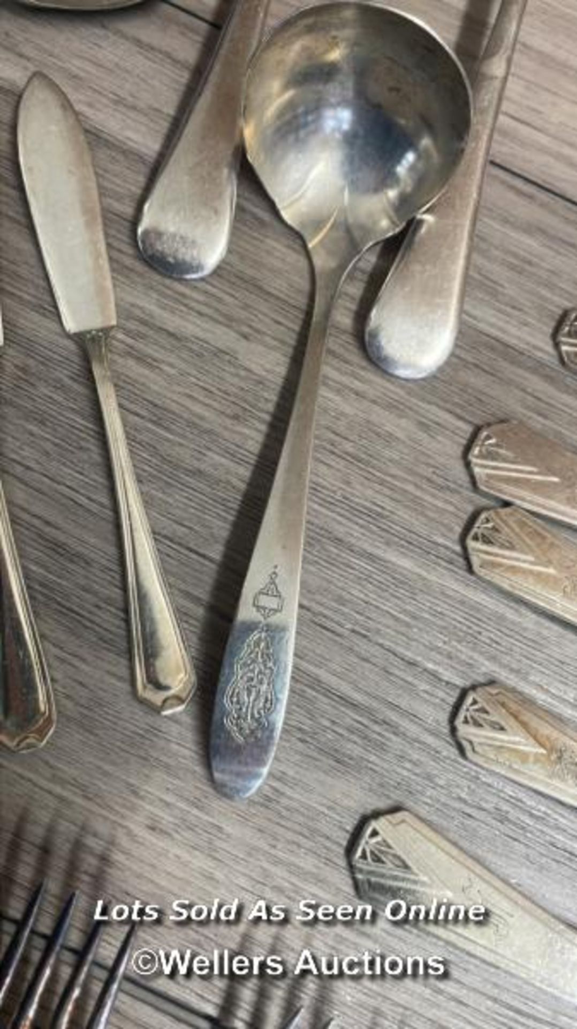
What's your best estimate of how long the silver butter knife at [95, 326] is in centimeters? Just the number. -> 15.3
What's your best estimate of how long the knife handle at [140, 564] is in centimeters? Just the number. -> 8.7
